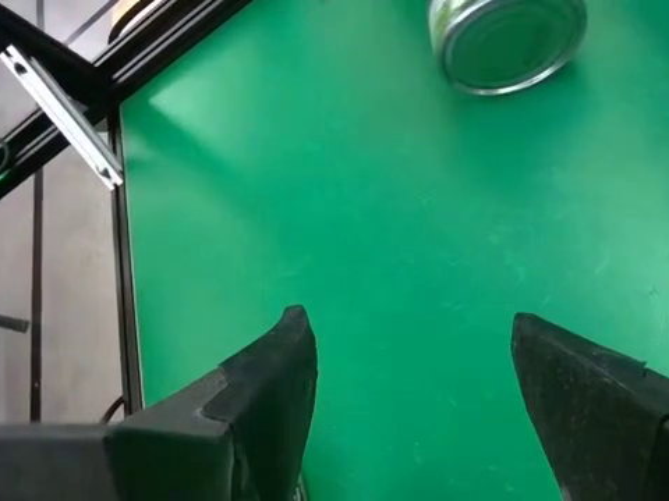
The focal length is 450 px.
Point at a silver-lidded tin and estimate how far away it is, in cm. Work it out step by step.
Location: (503, 41)
Endpoints: (434, 47), (576, 47)
Apparent size = 576 - 434 = 142 px
Physical size ≈ 8.5 cm
Distance from the camera = focal length * physical size / apparent size = 450 * 8.5 / 142 = 26.9 cm
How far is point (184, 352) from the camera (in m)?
0.356
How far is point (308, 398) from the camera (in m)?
0.093
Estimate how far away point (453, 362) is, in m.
0.260
